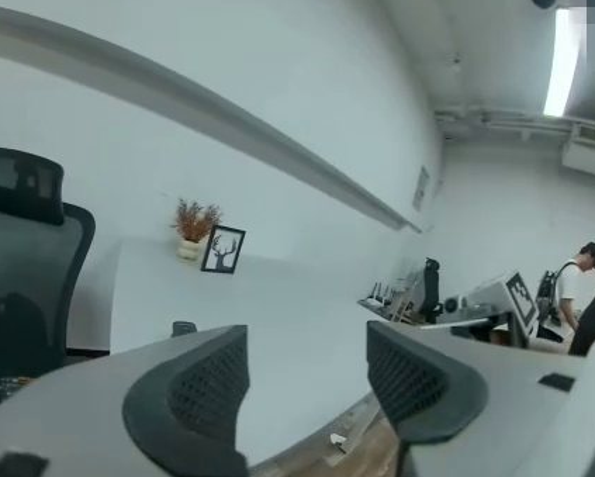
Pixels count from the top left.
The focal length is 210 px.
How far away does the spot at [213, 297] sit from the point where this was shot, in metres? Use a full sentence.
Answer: The spot at [213, 297] appears at a camera distance of 0.643 metres.
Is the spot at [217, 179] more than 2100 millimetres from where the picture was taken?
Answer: no
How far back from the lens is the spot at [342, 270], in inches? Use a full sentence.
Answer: From the lens, the spot at [342, 270] is about 77.0 inches away.
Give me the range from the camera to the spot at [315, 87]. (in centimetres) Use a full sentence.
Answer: Along the camera's viewing axis, the spot at [315, 87] is 102.9 centimetres out.
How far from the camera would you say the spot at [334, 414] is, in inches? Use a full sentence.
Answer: The spot at [334, 414] appears at a camera distance of 12.9 inches.
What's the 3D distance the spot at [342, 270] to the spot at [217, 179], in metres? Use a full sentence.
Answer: The 3D distance between the spot at [342, 270] and the spot at [217, 179] comes to 1.393 metres.
